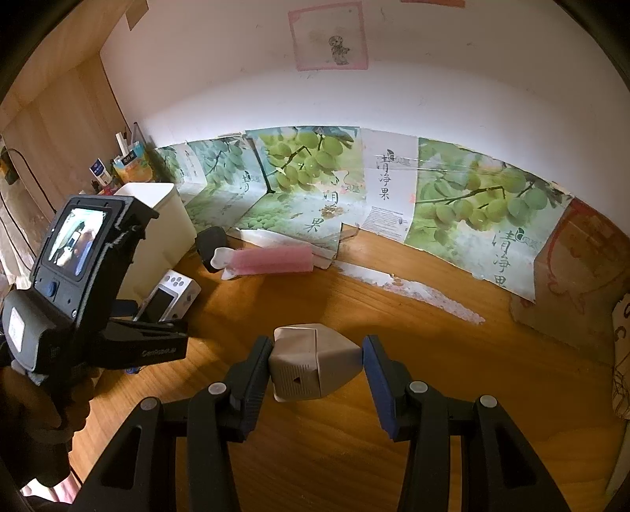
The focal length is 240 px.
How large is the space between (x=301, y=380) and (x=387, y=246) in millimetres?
182

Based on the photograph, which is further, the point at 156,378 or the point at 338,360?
the point at 156,378

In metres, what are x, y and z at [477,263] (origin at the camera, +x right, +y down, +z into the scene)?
(0.162, -0.016, 0.211)

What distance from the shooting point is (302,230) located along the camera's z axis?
27.6cm

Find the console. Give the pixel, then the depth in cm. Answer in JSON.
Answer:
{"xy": [169, 295], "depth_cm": 22.2}

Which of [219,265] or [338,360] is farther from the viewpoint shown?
[219,265]

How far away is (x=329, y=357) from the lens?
0.342 ft

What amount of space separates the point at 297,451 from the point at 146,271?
0.24 m

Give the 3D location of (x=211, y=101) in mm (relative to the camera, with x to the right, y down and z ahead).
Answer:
(-147, -241, 242)

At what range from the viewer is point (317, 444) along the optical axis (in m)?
0.15

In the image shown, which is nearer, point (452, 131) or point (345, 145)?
point (452, 131)

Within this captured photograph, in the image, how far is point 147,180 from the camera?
0.41 meters

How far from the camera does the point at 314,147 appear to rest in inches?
9.69

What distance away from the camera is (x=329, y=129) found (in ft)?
0.71

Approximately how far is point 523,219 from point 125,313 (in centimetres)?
41.9

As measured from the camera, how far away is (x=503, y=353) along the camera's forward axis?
15.7 centimetres

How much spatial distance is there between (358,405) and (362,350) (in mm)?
78

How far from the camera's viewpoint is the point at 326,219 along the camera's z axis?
282 millimetres
